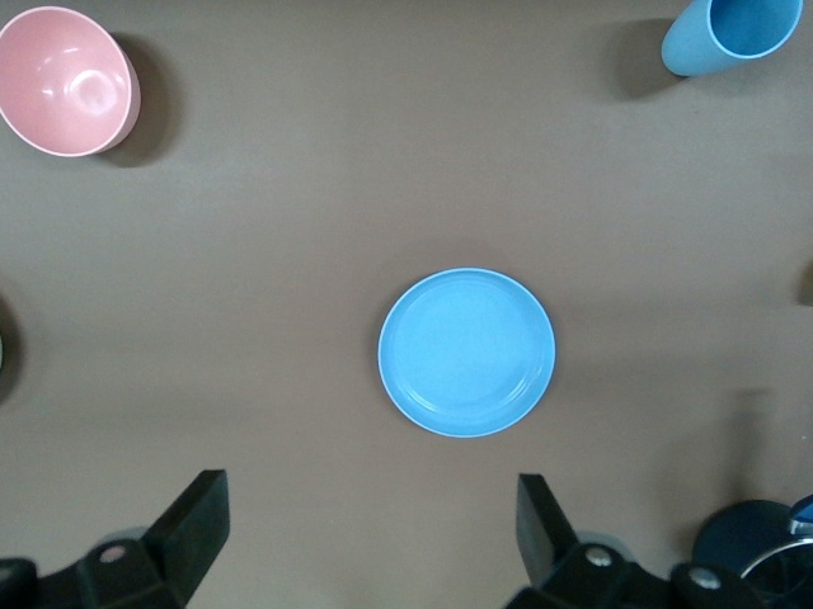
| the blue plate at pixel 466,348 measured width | 198 millimeters |
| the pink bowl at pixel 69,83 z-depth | 505 millimeters |
